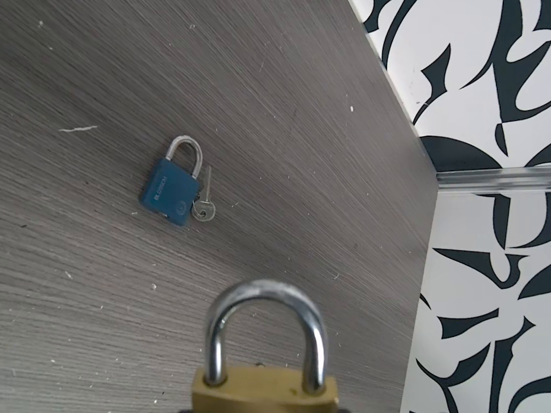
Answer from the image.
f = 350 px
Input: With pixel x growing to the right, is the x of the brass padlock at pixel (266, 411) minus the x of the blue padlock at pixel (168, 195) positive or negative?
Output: positive
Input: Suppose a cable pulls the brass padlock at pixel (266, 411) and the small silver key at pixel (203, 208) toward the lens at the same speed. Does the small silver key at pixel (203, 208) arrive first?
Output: no
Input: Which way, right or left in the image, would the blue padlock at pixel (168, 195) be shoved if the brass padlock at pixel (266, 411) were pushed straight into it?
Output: left
